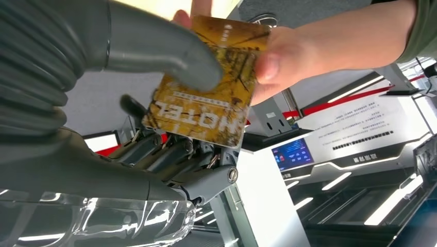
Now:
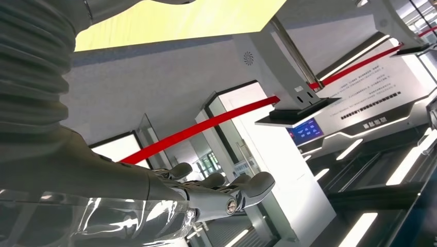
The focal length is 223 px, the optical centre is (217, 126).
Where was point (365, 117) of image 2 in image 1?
[356, 150]
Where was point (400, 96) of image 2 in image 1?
[392, 136]
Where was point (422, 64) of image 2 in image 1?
[417, 107]
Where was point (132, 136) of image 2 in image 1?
[114, 135]
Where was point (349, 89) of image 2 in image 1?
[344, 121]
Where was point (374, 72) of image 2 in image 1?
[370, 108]
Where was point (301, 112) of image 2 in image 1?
[267, 139]
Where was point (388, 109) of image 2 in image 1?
[380, 146]
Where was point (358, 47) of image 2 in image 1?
[357, 81]
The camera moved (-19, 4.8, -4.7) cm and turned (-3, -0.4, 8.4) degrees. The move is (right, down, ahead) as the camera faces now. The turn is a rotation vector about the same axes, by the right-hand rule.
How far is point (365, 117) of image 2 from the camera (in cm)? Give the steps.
Match in image 1: (356, 150)
Lens distortion: small
Without the rotation = (356, 150) rotated by (3, 0.4, -8.4) degrees = (359, 118)
Parallax in x = 359 - 365 = -6 px, too small to triangulate
Depth ≈ 580.4 cm
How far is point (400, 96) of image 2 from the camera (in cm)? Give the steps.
Match in image 1: (392, 136)
Lens distortion: small
Without the rotation = (392, 136) rotated by (3, 0.4, -8.4) degrees = (394, 98)
Parallax in x = 394 - 400 = -6 px, too small to triangulate
Depth ≈ 536.0 cm
